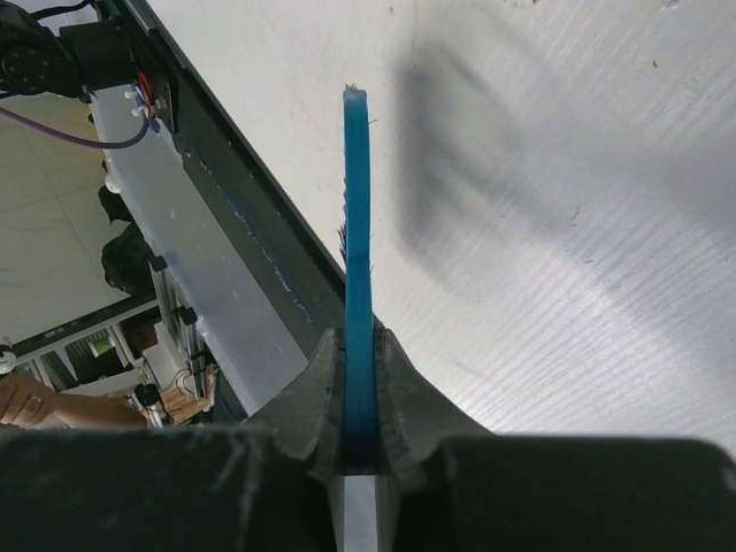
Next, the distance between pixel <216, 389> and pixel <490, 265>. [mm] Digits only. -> 1007
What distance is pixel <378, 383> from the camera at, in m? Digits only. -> 0.103
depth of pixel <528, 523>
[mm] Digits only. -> 30
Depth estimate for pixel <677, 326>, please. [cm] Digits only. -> 16.4
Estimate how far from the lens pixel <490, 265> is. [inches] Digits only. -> 8.8
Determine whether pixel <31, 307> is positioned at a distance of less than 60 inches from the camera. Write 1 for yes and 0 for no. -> 0
